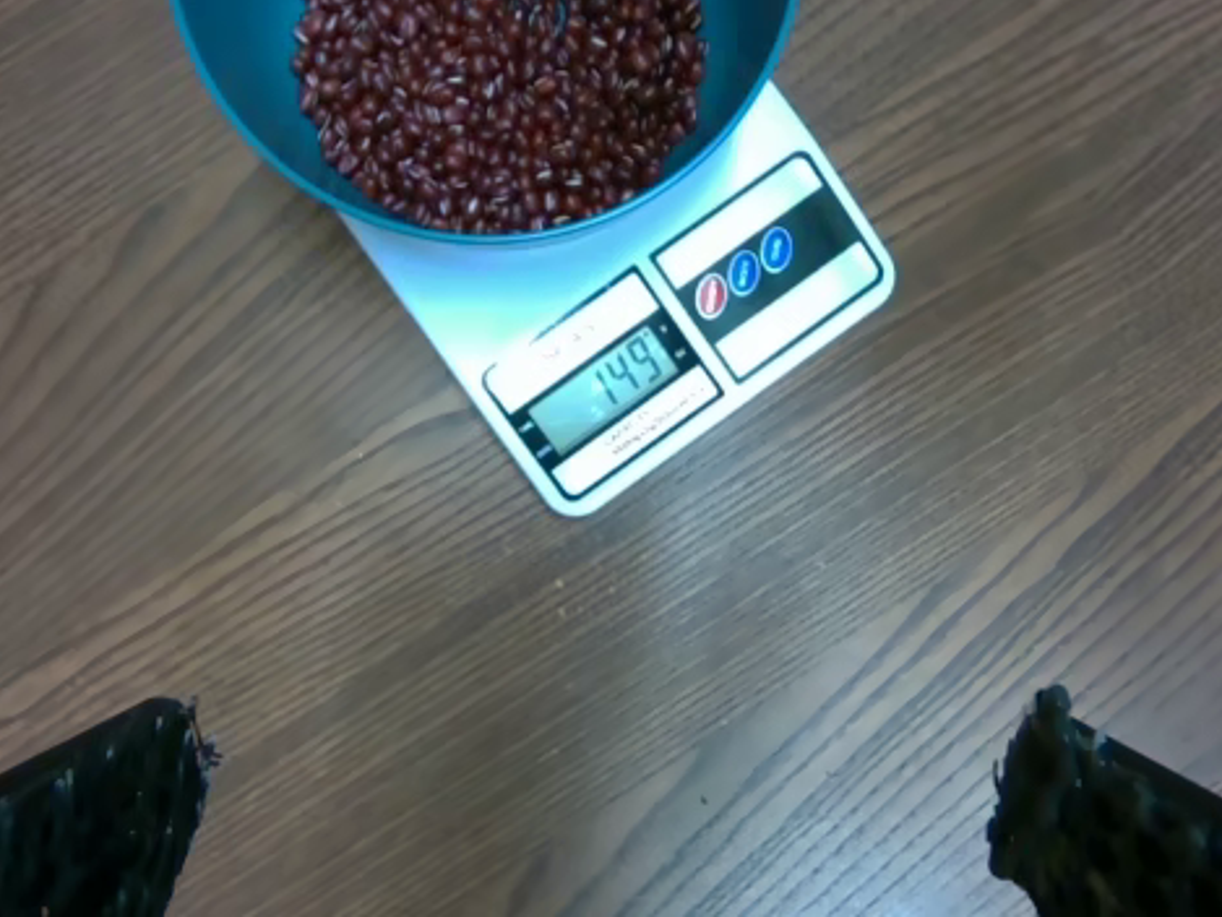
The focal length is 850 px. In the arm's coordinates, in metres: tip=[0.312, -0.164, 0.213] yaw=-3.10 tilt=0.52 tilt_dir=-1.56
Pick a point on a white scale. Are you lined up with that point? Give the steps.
White scale: pixel (616, 332)
Spot straight below the gripper: (601, 578)
Offset right in the picture ≈ 0.004 m
Offset up in the picture ≈ 0.088 m
Picture right, in the arm's axes = (cos(yaw), sin(yaw)) = (cos(-3.10), sin(-3.10)) = (-0.999, -0.042)
Picture up, in the arm's axes = (-sin(yaw), cos(yaw)) = (0.042, -0.999)
Move = offset right · picture right + offset up · picture up = 0.004 · (-0.999, -0.042) + 0.088 · (0.042, -0.999) = (0.000, -0.088) m
Goal = tip + move = (0.312, -0.164) + (0.000, -0.088) = (0.312, -0.252) m
Distance to move = √(0.000² + (-0.088)²) = 0.088 m
Lined up (within 0.02 m)? 0.088 ≥ 0.02, so no
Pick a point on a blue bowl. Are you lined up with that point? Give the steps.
Blue bowl: pixel (251, 45)
Spot straight below the gripper: (601, 578)
Offset right in the picture ≈ -0.106 m
Offset up in the picture ≈ 0.162 m
Picture right, in the arm's axes = (cos(yaw), sin(yaw)) = (cos(-3.10), sin(-3.10)) = (-0.999, -0.042)
Picture up, in the arm's axes = (-sin(yaw), cos(yaw)) = (0.042, -0.999)
Move = offset right · picture right + offset up · picture up = -0.106 · (-0.999, -0.042) + 0.162 · (0.042, -0.999) = (0.113, -0.157) m
Goal = tip + move = (0.312, -0.164) + (0.113, -0.157) = (0.425, -0.321) m
Distance to move = √(0.113² + (-0.157)²) = 0.193 m
Lined up (within 0.02 m)? 0.193 ≥ 0.02, so no
